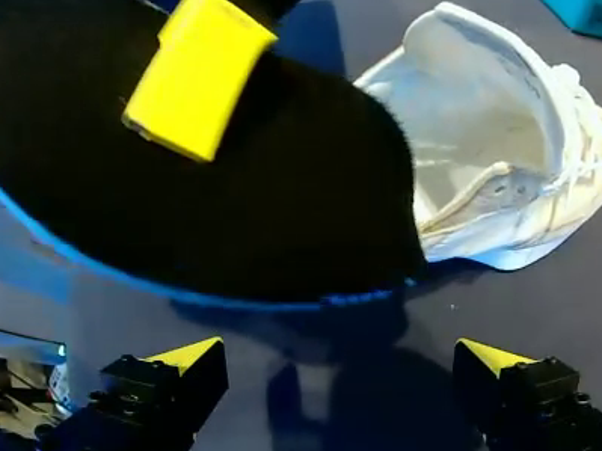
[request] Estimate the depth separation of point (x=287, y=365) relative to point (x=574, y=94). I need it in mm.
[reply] 83
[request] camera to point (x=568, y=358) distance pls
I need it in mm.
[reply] 144
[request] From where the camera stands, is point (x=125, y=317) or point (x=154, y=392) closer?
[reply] point (x=154, y=392)
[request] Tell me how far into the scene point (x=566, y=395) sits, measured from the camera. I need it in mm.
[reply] 53
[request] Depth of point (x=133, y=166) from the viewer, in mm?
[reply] 58
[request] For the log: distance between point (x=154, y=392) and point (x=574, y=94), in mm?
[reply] 223
